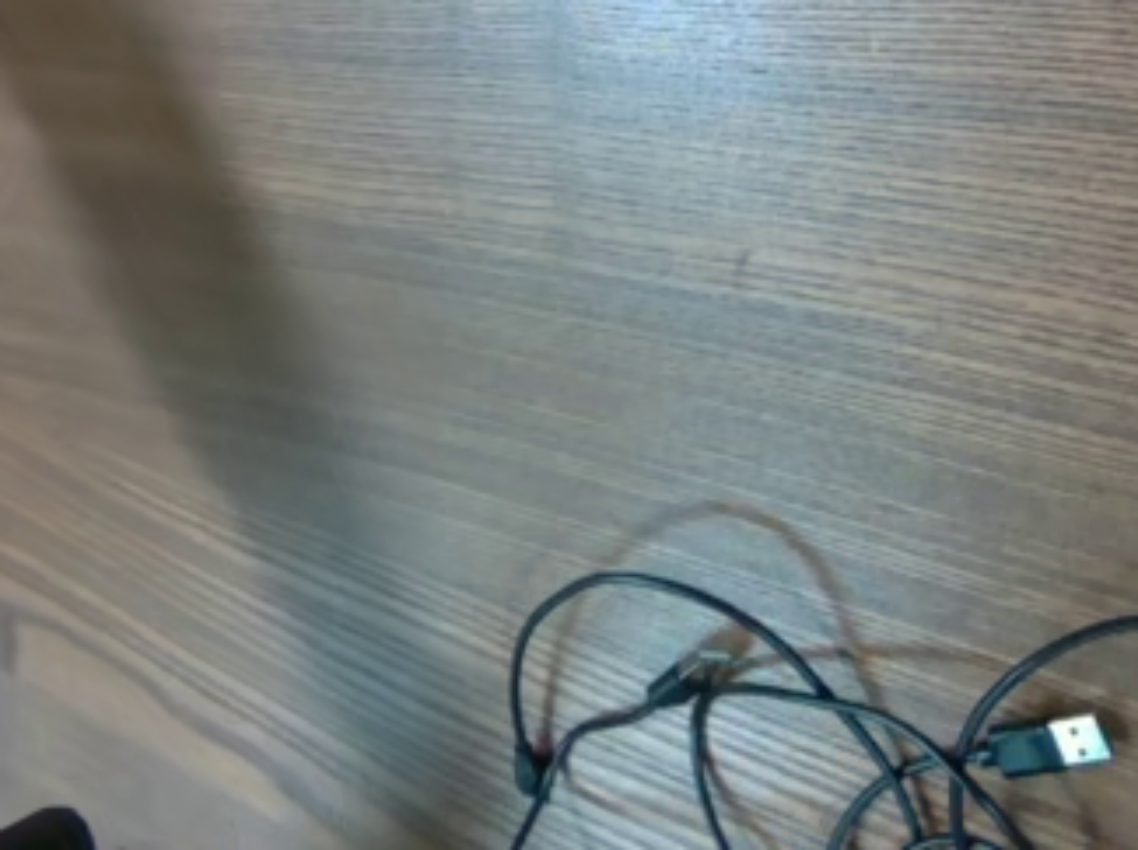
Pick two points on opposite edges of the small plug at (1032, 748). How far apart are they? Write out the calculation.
Physical size ~ 3.5 cm
Edge pixels: (974, 757), (1106, 738)
Apparent size = sqrt((1106 - 974)**2 + (757 - 738)**2) = 133 px
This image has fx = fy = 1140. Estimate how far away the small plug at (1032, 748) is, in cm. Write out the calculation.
Distance from the camera = focal length * physical size / apparent size = 1140 * 3.5 / 133 = 30.0 cm
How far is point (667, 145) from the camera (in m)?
0.308
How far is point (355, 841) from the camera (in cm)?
46.9
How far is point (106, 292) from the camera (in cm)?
45.6
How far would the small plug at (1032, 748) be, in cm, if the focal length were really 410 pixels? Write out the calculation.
Distance from the camera = focal length * physical size / apparent size = 410 * 3.5 / 133 = 10.8 cm
